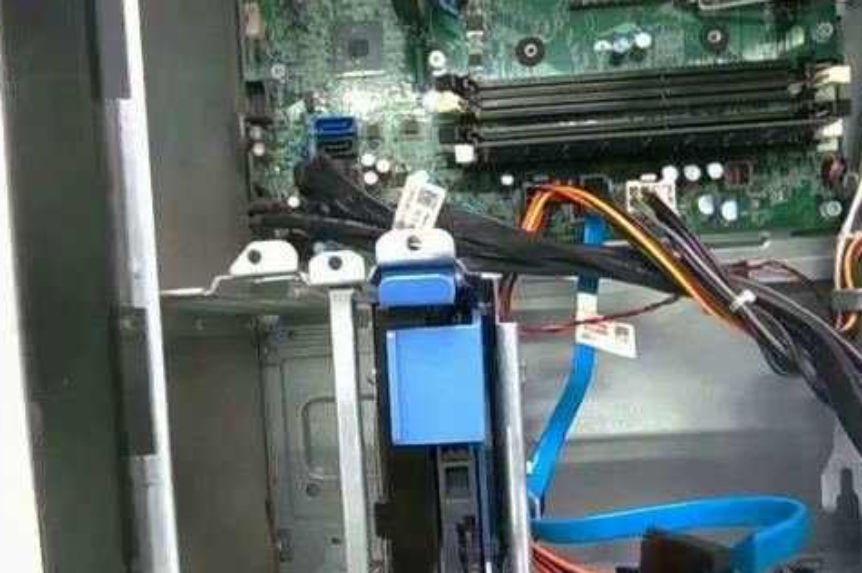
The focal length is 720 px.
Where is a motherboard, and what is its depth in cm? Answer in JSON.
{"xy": [498, 53], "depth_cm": 29.7}
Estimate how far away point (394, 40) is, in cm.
29.9
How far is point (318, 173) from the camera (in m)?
0.252
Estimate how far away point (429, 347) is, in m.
0.161
